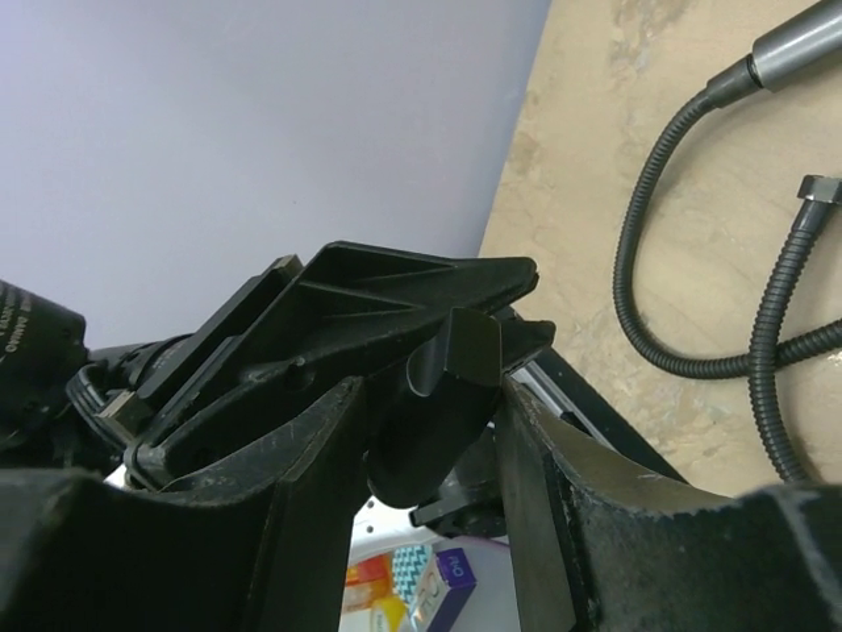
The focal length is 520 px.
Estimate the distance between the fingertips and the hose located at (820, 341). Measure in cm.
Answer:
24.5
